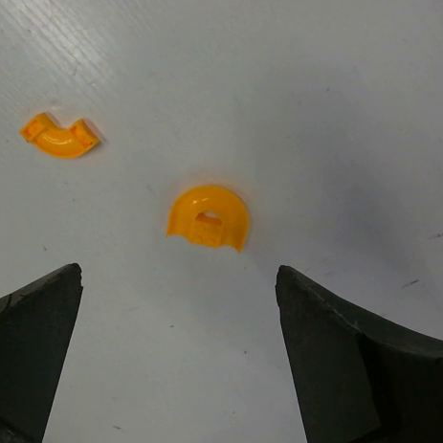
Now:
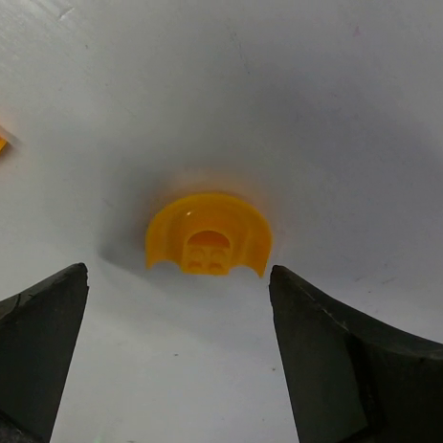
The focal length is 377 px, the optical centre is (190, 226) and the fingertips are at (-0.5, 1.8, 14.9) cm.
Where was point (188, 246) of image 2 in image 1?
[194, 222]
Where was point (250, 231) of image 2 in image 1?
[235, 216]
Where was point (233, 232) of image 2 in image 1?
[225, 215]
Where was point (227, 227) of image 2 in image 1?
[221, 210]
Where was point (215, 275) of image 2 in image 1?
[210, 247]
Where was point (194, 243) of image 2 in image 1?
[199, 220]
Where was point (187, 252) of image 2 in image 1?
[193, 226]
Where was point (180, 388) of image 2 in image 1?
[170, 364]
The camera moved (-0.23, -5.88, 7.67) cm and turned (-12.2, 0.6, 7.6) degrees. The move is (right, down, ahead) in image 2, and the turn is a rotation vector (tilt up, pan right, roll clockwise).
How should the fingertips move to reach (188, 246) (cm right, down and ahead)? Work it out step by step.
Match in image 1: (194, 222)
Lens distortion: small
With the camera's turn undone = (194, 222) rotated by (12.2, -0.6, -7.6) degrees = (184, 140)
Shift in y = 140 − 246 = -106 px
Pixels from centre = 140 − 226 = -86 px
Depth = (focal length × move down − pixels from centre × move ahead) / shift = (377 × (-5.88) − (-86) × 7.67) / (-106) = (-2216.76 − (-659.62)) / (-106) = -1557.14 / (-106) = 14.7 cm
Right of the camera = (x − centre x) × depth / focal length = (188 − 190) × 14.7 / 377 = -0.1 cm
Down from the camera = (y − centre y) × depth / focal length = (246 − 226) × 14.7 / 377 = 0.8 cm
From the fingertips = (right, down, depth) − fingertips = (-0.1, 0.8, 14.7) − (-0.5, 1.8, 14.9) = (0.4, -1.0, -0.2) cm
Would closing now pinch that exact spot? maybe
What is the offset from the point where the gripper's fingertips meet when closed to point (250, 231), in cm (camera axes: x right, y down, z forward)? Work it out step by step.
Match in image 1: (235, 216)
Lens distortion: small
With the camera's turn undone = (235, 216) rotated by (12.2, -0.6, -7.6) degrees = (225, 128)
Shift in y = 128 − 231 = -103 px
Pixels from centre = 128 − 226 = -98 px
Depth = (focal length × move down − pixels from centre × move ahead) / shift = (377 × (-5.88) − (-98) × 7.67) / (-103) = (-2216.76 − (-751.66)) / (-103) = -1465.1 / (-103) = 14.2 cm
Right of the camera = (x − centre x) × depth / focal length = (250 − 190) × 14.2 / 377 = 2.3 cm
Down from the camera = (y − centre y) × depth / focal length = (231 − 226) × 14.2 / 377 = 0.2 cm
From the fingertips = (right, down, depth) − fingertips = (2.3, 0.2, 14.2) − (-0.5, 1.8, 14.9) = (2.8, -1.6, -0.7) cm
Would closing now pinch that exact spot? maybe
